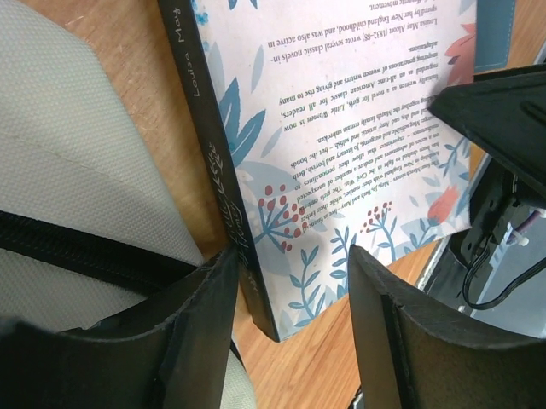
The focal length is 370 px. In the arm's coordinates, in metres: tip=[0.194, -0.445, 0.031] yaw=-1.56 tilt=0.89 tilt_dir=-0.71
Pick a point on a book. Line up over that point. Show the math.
Book: pixel (313, 77)
Where the gripper would land: (293, 251)
Gap right in the image ≈ 0.004 m
Gap up in the image ≈ 0.066 m
Image right, in the arm's axes = (cos(yaw), sin(yaw)) = (cos(-1.56), sin(-1.56)) = (0.011, -1.000)
Image up, in the arm's axes = (-sin(yaw), cos(yaw)) = (1.000, 0.011)
Move = gap right × image right + gap up × image up = 0.004 × (0.011, -1.000) + 0.066 × (1.000, 0.011) = (0.066, -0.003) m
New position = tip + move = (0.194, -0.445) + (0.066, -0.003) = (0.260, -0.448) m
Distance to move = √(0.066² + (-0.003)²) = 0.066 m
Already lined up (within 0.02 m)? 0.066 ≥ 0.02, so no
